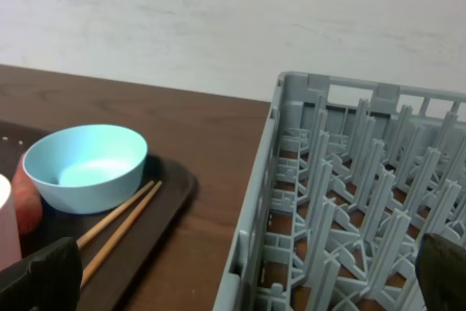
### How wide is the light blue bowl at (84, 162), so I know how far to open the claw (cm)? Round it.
11cm.

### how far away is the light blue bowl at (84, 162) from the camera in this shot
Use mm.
386mm.

